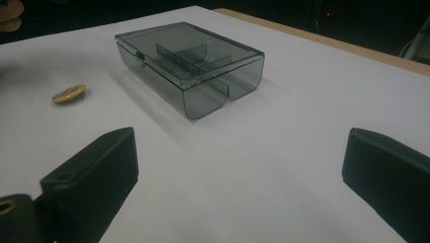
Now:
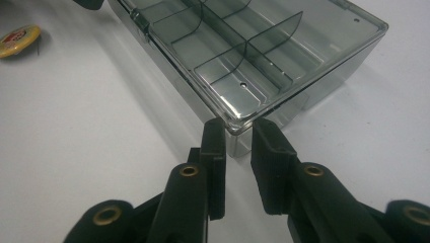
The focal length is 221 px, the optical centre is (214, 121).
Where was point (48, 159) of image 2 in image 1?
hidden
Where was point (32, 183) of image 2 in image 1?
hidden
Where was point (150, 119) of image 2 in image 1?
[160, 129]
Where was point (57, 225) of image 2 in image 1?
hidden
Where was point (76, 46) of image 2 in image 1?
[108, 94]
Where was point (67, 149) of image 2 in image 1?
hidden
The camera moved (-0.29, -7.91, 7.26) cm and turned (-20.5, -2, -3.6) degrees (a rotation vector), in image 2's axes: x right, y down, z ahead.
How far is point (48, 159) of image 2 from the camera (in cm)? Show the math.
In image 1: hidden, so can't triangulate
Estimated depth ≈ 14.4 cm
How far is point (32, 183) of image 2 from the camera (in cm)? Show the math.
In image 1: hidden, so can't triangulate
Estimated depth ≈ 13.7 cm
